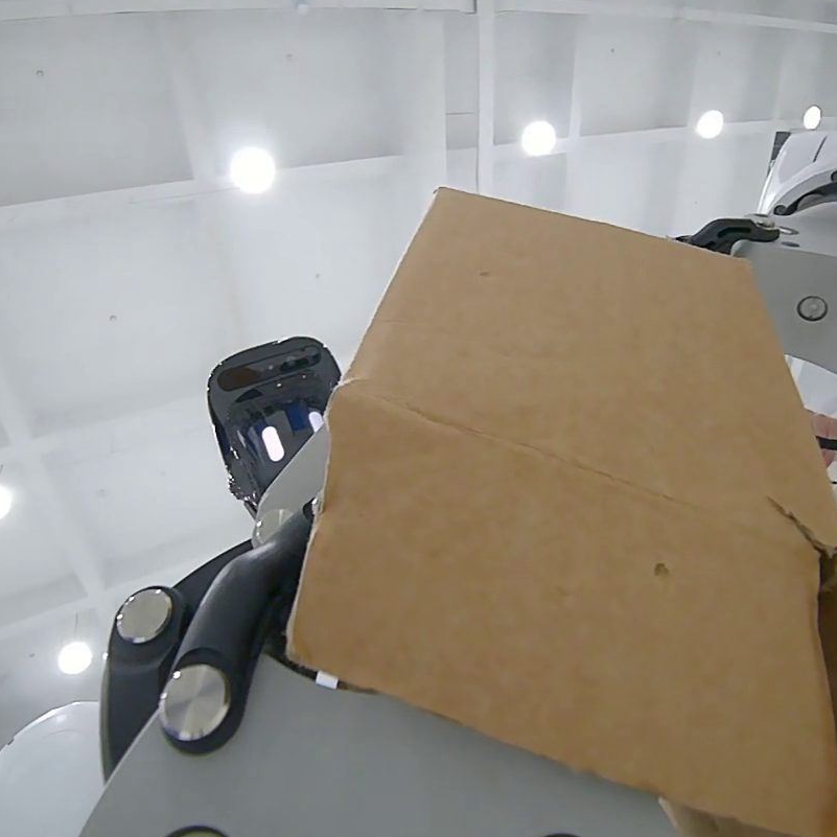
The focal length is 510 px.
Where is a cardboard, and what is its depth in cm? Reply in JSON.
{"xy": [555, 550], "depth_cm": 6.0}
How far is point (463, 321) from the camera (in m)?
0.083
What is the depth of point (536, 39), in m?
3.682
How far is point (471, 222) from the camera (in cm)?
10.6
